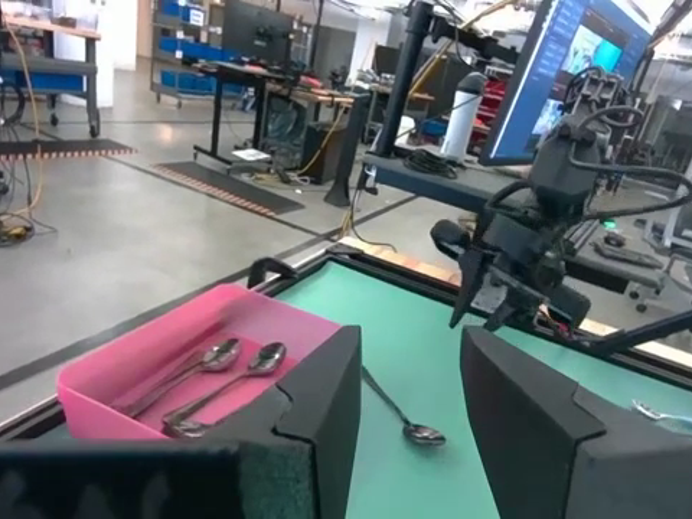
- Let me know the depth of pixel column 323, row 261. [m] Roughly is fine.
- approx. 0.9 m
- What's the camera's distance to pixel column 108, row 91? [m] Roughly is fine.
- approx. 5.5 m
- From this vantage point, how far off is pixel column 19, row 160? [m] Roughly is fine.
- approx. 3.9 m
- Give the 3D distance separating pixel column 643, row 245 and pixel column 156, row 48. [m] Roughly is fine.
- approx. 6.4 m
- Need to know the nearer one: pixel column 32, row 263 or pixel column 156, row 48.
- pixel column 32, row 263
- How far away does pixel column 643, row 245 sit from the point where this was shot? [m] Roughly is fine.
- approx. 1.3 m
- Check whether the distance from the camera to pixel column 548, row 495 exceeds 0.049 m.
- yes
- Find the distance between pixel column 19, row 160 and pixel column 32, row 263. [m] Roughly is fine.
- approx. 1.9 m
